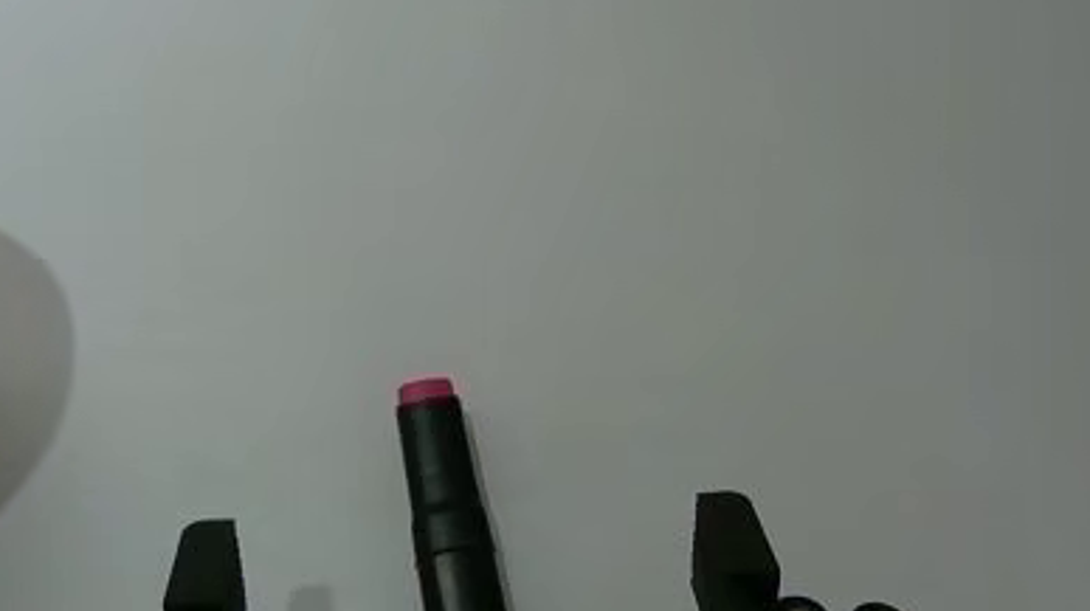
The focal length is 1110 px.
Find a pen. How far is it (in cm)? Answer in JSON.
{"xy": [463, 595], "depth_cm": 21.1}
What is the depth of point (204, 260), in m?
0.271
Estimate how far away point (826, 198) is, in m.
0.278
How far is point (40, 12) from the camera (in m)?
0.315
